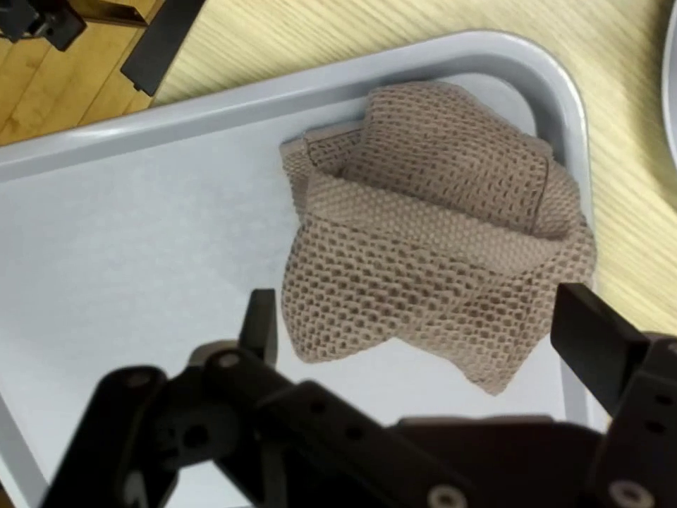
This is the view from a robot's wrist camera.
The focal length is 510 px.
Looking at this photo, is the surface at (475, 167) or the surface at (86, 234) farther from where the picture was taken?
Answer:
the surface at (86, 234)
Based on this photo, what's the distance between the surface at (475, 167) and the surface at (163, 108)?
Answer:
16.0 centimeters
The surface at (71, 49) vs the surface at (163, 108), which is nearer the lens?
Answer:
the surface at (163, 108)
Report the depth value at the surface at (523, 49).
Answer:
24.7 centimeters
The surface at (227, 65) — depth?
Answer:
27.1 centimeters
How far is the surface at (71, 49) away from the surface at (227, 65)?
Answer:
87.5 centimeters
What is the distance between the camera and the surface at (281, 347)?
Answer:
32.9 centimeters
